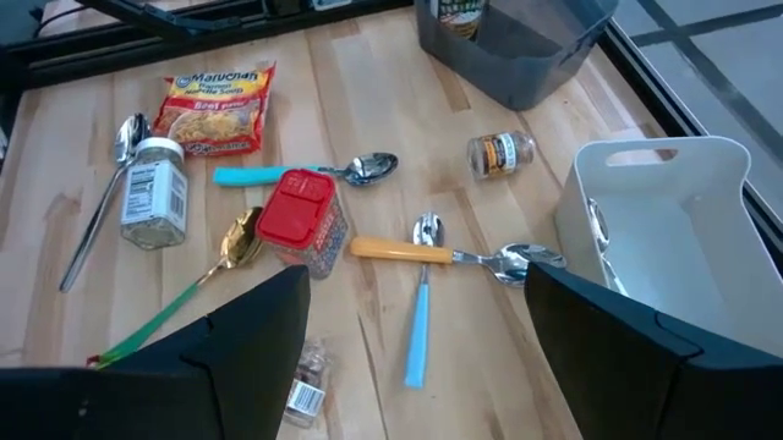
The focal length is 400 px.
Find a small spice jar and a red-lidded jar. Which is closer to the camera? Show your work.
Small spice jar: at (153, 224), depth ~ 36.4 cm
Red-lidded jar: at (300, 226), depth ~ 30.5 cm
Depths: 30.5 < 36.4
Closer to the camera: red-lidded jar
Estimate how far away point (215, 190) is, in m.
0.423
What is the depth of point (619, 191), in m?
0.379
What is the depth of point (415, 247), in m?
0.367
